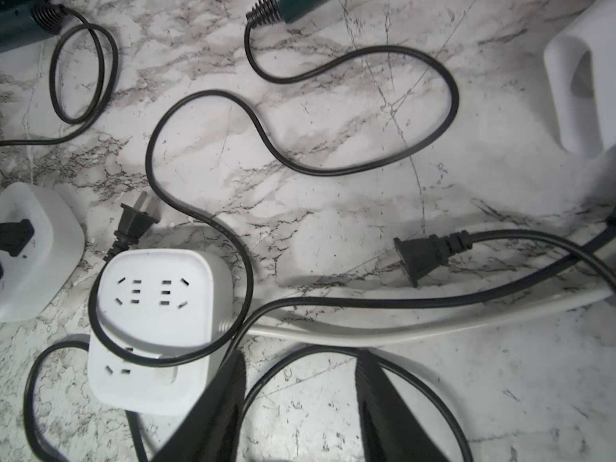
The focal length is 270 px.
In this photo, which way should my eyes move to go from the black plug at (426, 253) to the white socket block at (35, 271), right or left? left
If an outpainting tool extended the scene outward past the white socket block at (35, 271), away from the black plug, which border would grow, left or right? left
